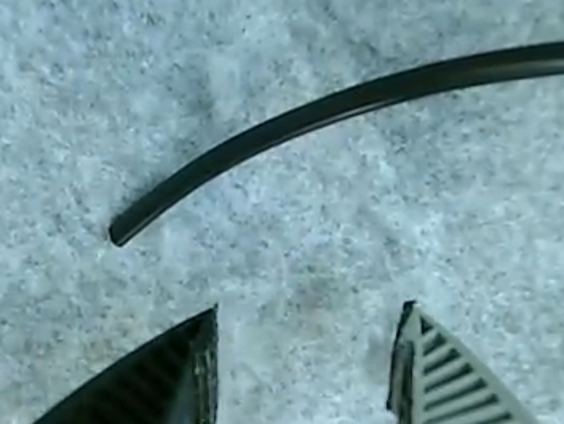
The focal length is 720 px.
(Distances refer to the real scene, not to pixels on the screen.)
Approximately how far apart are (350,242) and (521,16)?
0.048 metres

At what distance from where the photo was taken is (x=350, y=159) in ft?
0.425

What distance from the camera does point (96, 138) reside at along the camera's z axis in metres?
0.126

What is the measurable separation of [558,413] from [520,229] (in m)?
0.043

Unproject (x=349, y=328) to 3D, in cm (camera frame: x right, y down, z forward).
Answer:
(1.3, 2.3, 14.2)

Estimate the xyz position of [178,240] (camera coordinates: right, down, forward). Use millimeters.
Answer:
(-19, 5, 134)

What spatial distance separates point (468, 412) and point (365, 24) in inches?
2.48

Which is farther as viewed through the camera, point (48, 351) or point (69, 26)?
point (48, 351)

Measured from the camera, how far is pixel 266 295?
139 millimetres

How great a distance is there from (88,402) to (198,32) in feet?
0.202

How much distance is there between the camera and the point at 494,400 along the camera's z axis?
0.344 ft

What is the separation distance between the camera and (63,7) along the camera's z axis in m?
0.118

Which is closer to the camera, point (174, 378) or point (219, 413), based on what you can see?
point (174, 378)

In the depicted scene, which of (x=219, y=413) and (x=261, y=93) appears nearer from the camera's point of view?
(x=261, y=93)

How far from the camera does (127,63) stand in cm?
12.2

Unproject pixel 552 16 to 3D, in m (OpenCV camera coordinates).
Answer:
(0.044, -0.032, 0.121)

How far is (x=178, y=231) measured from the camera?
13.3cm

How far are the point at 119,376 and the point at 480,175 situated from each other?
0.072 m

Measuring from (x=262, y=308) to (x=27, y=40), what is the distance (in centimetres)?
6.4

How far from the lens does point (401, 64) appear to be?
124 mm

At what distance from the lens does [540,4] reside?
0.396 ft
